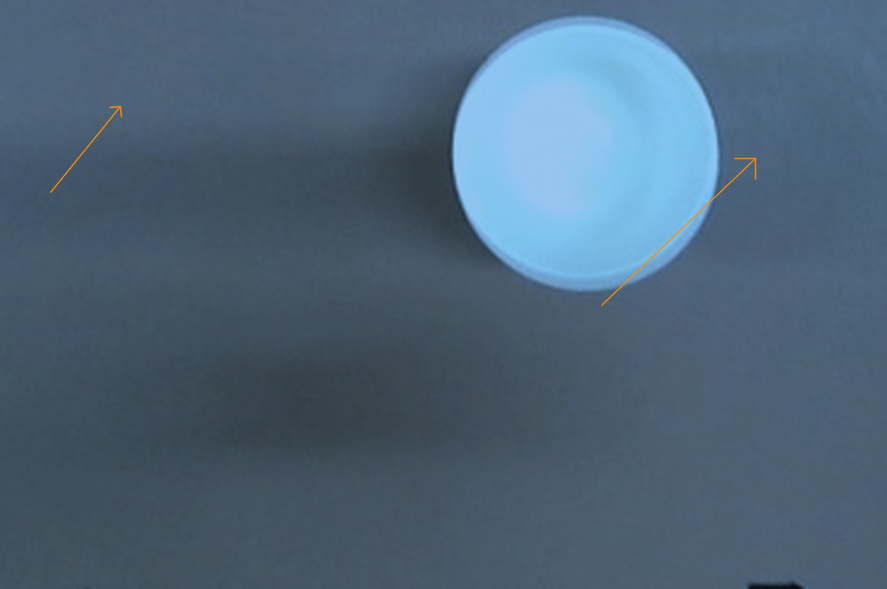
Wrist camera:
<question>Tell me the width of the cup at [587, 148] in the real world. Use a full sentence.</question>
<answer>The breadth of the cup at [587, 148] is about 3.4 inches.</answer>
